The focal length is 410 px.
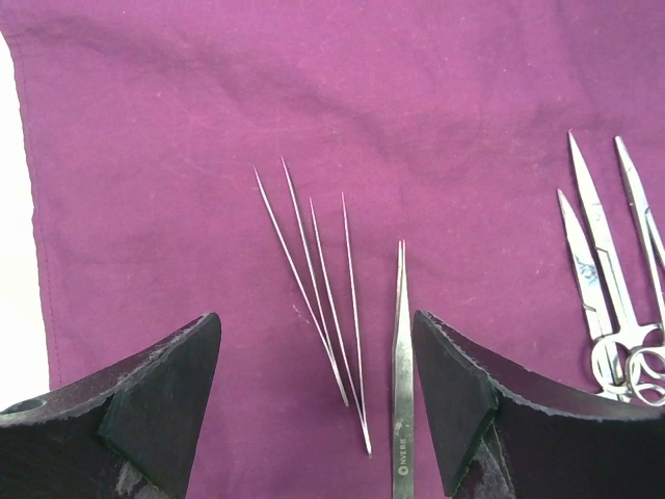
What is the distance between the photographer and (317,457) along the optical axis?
0.198 m

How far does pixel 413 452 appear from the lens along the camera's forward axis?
0.198m

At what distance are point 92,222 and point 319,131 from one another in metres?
0.130

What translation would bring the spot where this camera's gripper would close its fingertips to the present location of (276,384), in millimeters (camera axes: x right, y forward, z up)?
(-23, 54, -41)

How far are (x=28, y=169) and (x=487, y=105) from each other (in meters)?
0.252

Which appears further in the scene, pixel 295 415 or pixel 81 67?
pixel 81 67

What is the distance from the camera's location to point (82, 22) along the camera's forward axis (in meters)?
0.224

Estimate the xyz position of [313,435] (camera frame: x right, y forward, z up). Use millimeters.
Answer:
(-13, 199, -90)

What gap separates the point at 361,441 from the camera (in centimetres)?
19.9

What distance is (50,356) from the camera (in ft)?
0.672

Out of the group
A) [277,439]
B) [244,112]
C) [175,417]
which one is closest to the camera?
[175,417]

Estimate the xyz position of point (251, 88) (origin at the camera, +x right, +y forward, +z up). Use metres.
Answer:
(-0.048, 0.220, 0.090)

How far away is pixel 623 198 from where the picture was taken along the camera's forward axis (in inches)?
8.50

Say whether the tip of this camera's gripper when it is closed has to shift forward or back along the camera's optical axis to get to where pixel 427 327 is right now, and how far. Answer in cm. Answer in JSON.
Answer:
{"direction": "back", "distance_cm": 2.2}

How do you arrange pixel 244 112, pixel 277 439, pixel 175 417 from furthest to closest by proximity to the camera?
pixel 244 112, pixel 277 439, pixel 175 417

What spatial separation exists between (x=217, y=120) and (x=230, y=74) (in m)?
0.027

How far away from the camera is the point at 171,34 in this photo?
0.732 ft

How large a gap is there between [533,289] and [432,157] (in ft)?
0.285

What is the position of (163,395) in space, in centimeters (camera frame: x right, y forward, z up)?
(-4.3, 9.7, -3.5)

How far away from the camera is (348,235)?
212 millimetres

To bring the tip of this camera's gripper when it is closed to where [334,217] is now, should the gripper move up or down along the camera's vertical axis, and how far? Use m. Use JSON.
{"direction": "up", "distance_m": 0.043}

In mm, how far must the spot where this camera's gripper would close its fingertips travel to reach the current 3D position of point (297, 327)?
61

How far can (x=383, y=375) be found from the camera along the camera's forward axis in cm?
20.3

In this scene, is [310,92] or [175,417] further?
[310,92]

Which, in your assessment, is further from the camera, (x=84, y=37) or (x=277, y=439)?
(x=84, y=37)

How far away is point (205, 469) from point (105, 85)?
21.0 centimetres

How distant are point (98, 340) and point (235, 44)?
0.571ft
